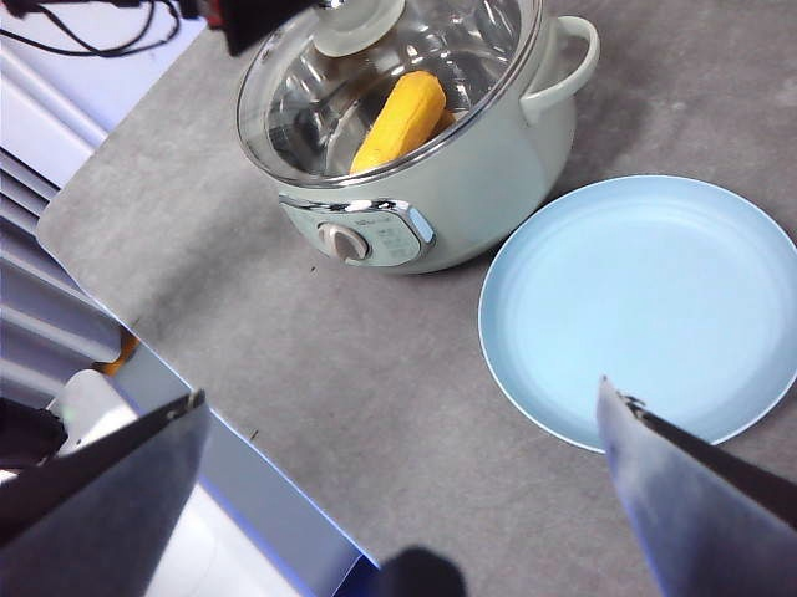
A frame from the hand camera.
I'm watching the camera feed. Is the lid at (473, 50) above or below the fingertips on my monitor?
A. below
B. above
B.

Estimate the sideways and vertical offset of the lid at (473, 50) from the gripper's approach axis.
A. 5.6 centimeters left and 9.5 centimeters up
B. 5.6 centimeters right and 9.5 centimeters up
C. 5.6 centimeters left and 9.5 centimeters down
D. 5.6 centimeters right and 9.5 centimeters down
B.

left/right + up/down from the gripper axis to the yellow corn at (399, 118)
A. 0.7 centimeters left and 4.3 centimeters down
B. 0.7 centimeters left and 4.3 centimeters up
B.

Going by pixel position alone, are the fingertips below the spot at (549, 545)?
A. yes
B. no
B.

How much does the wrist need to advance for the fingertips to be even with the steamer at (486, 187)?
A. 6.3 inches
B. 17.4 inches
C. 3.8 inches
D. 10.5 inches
D.

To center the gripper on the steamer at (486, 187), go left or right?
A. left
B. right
B.

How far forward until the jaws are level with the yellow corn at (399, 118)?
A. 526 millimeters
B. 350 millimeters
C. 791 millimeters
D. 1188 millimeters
B.

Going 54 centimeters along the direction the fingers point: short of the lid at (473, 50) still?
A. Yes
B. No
B.

